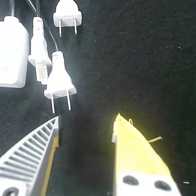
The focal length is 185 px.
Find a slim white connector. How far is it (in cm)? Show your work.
Position in the image: (38, 50)
Edge pixels: (33, 27), (45, 84)
Span in pixels = sqrt((45 - 33)^2 + (84 - 27)^2) = 58 px
Physical span ≈ 4.6 cm
Distance from the camera = focal length * physical span / span in pixels = 185 * 4.6 / 58 = 14.7 cm
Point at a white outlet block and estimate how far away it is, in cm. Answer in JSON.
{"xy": [3, 49], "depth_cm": 14.0}
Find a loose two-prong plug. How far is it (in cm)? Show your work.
Position in the image: (59, 79)
Edge pixels: (46, 87), (70, 77)
Span in pixels = sqrt((70 - 46)^2 + (87 - 77)^2) = 26 px
Physical span ≈ 1.9 cm
Distance from the camera = focal length * physical span / span in pixels = 185 * 1.9 / 26 = 13.5 cm
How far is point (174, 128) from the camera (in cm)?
14.3
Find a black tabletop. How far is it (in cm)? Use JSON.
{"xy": [149, 61], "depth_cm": 15.6}
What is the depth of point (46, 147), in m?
0.096
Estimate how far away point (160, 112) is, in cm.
14.6
